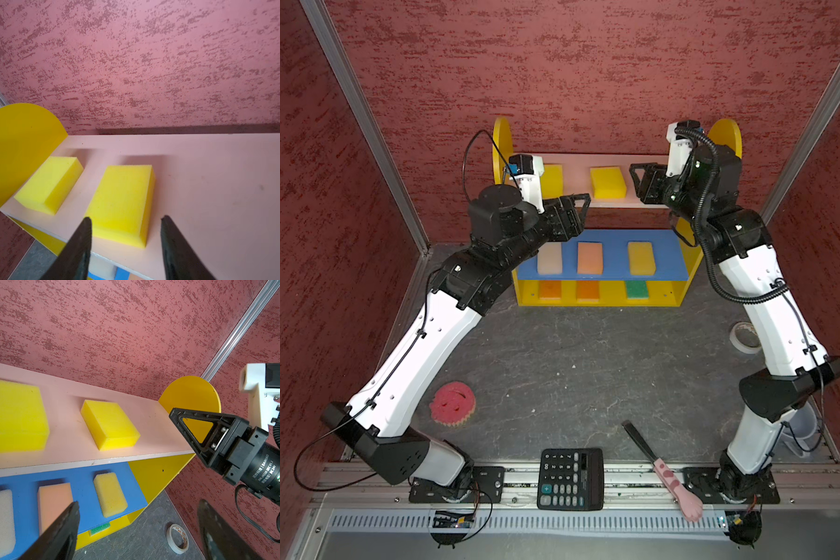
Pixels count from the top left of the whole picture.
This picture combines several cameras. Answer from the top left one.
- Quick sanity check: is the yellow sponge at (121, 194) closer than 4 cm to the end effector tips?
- No.
